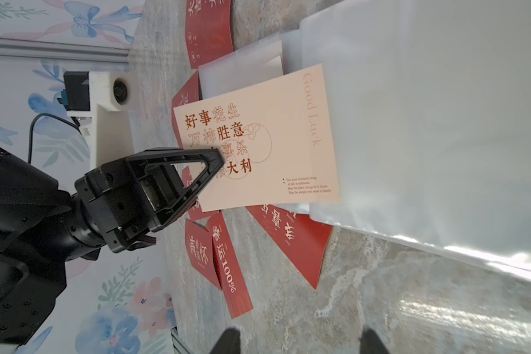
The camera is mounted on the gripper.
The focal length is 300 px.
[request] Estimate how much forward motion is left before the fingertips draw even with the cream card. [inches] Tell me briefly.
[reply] 7 inches in the pointing direction.
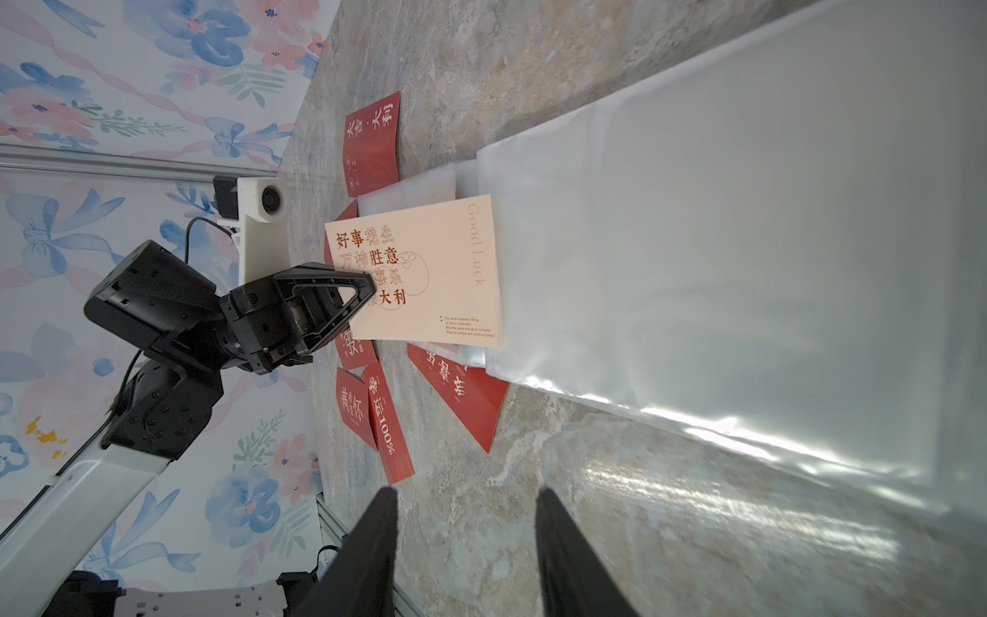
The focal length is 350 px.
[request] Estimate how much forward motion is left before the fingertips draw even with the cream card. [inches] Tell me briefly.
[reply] 7 inches in the pointing direction.
